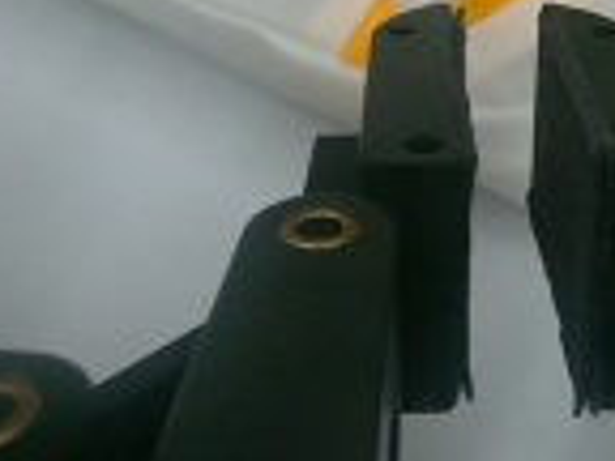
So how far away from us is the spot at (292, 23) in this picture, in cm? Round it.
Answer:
roughly 18 centimeters
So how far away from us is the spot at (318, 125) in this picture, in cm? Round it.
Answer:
roughly 17 centimeters
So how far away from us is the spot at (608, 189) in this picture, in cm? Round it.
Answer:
roughly 8 centimeters
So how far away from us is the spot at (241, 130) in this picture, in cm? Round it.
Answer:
roughly 17 centimeters
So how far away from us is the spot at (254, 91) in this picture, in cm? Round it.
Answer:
roughly 18 centimeters
